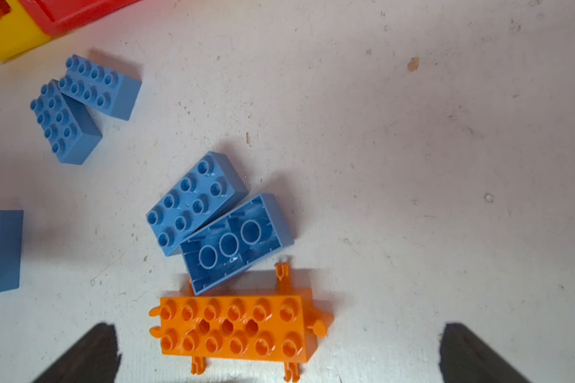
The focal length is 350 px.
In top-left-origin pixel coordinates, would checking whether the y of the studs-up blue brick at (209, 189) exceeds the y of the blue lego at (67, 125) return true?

yes

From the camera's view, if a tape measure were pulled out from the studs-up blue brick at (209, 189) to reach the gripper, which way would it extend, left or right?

right

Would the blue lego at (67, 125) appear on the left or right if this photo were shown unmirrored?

left

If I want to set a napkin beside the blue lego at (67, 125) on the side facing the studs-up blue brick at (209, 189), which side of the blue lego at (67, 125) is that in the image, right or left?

right

